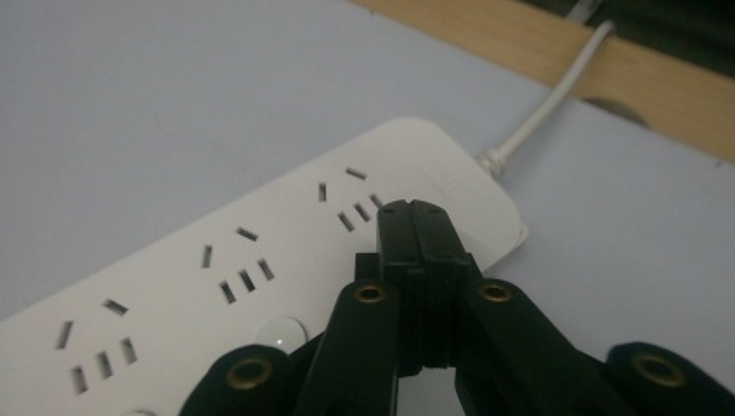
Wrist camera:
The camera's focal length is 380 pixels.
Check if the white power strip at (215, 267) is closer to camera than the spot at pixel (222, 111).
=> Yep
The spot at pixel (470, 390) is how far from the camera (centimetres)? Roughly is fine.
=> 7 centimetres
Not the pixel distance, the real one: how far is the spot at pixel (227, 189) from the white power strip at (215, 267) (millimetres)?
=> 61 millimetres
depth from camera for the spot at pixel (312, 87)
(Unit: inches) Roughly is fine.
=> 8 inches
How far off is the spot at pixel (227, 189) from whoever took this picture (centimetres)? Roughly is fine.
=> 17 centimetres
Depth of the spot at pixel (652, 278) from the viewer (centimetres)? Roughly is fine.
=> 15 centimetres
